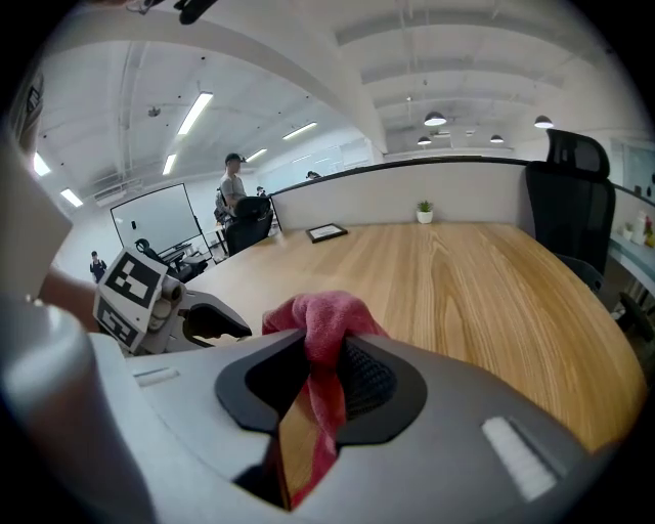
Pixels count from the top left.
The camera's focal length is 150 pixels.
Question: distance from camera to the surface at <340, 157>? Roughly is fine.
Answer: The surface at <340, 157> sits about 439 centimeters away.

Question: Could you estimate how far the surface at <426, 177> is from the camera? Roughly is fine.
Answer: 51 centimeters.

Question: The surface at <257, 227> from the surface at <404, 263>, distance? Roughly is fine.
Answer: I get 98 centimeters.

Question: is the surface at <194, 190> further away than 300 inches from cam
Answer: No

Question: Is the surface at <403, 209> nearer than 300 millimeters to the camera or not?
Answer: No

